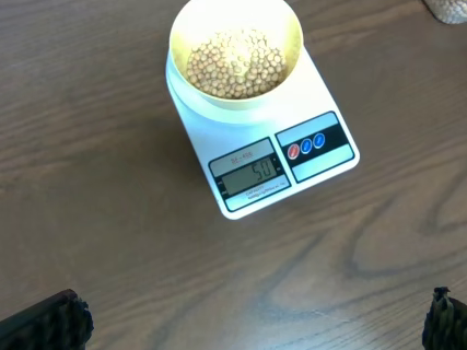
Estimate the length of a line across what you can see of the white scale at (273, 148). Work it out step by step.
Actual span ≈ 14.9 cm
Edge pixels: (192, 142), (324, 85)
Span in pixels = √((324 − 192)² + (142 − 85)²) = 144 px
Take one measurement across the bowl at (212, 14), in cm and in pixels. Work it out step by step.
Actual span ≈ 11.7 cm
Edge pixels: (170, 52), (300, 52)
Span in pixels = 300 − 170 = 130 px
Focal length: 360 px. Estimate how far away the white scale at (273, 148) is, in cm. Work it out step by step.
Depth = focal length × actual span ÷ span in pixels = 360 × 14.9 ÷ 144 = 37.2 cm
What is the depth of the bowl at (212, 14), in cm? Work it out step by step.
Depth = focal length × actual span ÷ span in pixels = 360 × 11.7 ÷ 130 = 32.4 cm
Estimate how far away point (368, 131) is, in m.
0.384
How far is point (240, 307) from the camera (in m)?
0.338
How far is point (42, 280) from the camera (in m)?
0.341
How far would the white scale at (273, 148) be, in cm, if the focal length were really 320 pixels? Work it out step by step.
Depth = focal length × actual span ÷ span in pixels = 320 × 14.9 ÷ 144 = 33.1 cm
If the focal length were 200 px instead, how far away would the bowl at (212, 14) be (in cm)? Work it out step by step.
Depth = focal length × actual span ÷ span in pixels = 200 × 11.7 ÷ 130 = 18.0 cm
